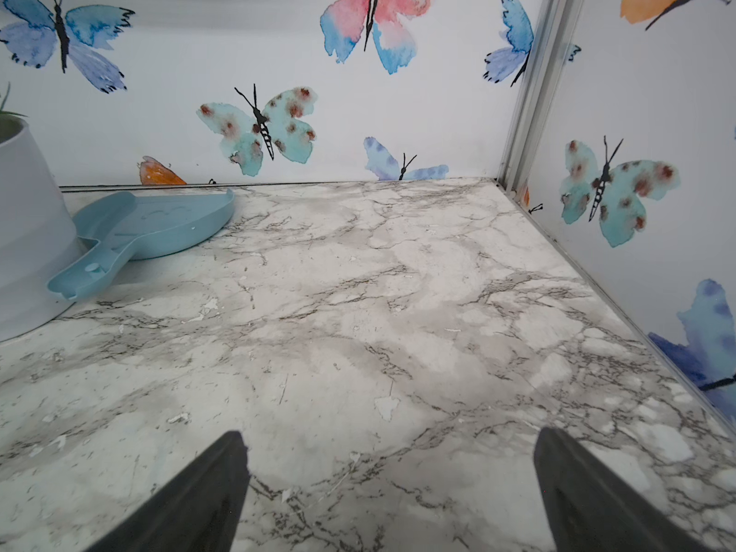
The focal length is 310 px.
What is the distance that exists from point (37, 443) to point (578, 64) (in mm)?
576

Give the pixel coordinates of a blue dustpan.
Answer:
[157, 224]

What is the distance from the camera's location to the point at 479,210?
39.0 centimetres

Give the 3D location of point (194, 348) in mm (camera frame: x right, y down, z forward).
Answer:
(-126, 50, 234)

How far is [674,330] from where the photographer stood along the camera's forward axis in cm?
27.2

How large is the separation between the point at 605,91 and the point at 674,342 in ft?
0.843

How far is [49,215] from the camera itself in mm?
229

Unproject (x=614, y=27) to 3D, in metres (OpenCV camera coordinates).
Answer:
(0.261, -0.245, 0.310)

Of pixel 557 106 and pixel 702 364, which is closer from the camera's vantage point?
pixel 702 364

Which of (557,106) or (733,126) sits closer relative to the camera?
(733,126)

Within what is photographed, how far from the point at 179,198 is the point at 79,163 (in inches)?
6.43

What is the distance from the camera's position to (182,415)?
0.649ft

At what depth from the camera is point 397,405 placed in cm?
20.1

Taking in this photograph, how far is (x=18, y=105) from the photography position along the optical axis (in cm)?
38.6

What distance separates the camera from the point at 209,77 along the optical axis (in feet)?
1.282

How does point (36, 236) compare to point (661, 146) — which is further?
point (661, 146)

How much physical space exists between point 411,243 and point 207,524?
28.2 centimetres

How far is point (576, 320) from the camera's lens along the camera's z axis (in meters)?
0.256
